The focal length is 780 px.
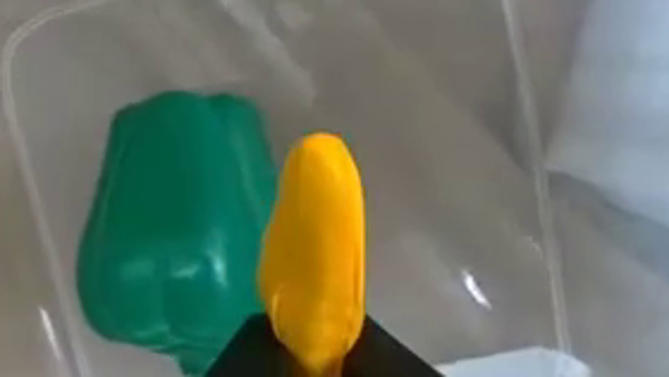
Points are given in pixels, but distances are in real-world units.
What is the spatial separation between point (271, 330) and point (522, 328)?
0.109 meters

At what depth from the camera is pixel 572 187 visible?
18.5 centimetres

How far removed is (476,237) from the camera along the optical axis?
18.7 centimetres

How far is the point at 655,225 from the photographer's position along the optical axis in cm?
18.7

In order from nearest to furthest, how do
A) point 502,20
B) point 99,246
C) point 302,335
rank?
point 302,335
point 99,246
point 502,20

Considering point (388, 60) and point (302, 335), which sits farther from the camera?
point (388, 60)

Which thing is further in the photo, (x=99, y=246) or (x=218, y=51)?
(x=218, y=51)

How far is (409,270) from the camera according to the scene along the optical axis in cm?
18.9

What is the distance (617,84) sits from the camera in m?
0.182

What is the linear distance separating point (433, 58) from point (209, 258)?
7.2cm

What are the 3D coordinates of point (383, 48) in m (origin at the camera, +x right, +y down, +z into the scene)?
(0.010, -0.031, 0.179)

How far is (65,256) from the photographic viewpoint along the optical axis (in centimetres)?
19.1

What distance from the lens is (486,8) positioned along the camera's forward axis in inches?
6.96

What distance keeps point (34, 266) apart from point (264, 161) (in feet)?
0.248

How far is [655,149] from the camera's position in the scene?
0.182m

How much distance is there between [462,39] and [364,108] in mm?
26

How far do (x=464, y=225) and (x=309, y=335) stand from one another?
0.100m

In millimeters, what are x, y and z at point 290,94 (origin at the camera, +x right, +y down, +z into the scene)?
(-11, -22, 182)

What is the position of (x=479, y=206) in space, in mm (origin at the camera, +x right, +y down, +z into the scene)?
(33, 4, 185)

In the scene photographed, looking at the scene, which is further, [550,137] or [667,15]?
[550,137]

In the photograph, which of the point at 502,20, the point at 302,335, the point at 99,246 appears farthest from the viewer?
the point at 502,20

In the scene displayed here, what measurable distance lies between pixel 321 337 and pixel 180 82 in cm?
10.5

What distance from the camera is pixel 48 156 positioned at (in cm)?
18.6
